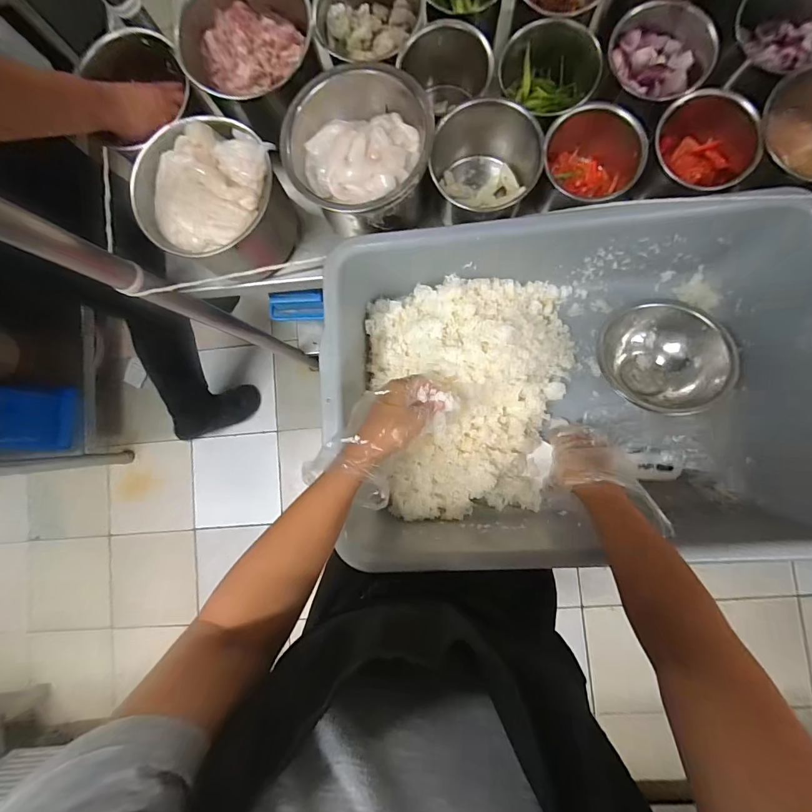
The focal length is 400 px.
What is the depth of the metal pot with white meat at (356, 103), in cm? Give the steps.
Edge pixels: (356, 64), (356, 236)
Actual span ≈ 21.7 cm
Apparent span = 236 − 64 = 172 px
Distance from the camera = focal length × actual span ÷ apparent span = 400 × 21.7 ÷ 172 = 50.5 cm
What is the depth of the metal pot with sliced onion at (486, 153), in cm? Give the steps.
Edge pixels: (486, 98), (486, 220)
Actual span ≈ 15.7 cm
Apparent span = 220 − 98 = 122 px
Distance from the camera = focal length × actual span ÷ apparent span = 400 × 15.7 ÷ 122 = 51.5 cm
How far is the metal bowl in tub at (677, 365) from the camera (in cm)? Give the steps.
Edge pixels: (597, 357), (739, 357)
Actual span ≈ 20.5 cm
Apparent span = 739 − 597 = 142 px
Distance from the camera = focal length × actual span ÷ apparent span = 400 × 20.5 ÷ 142 = 57.7 cm
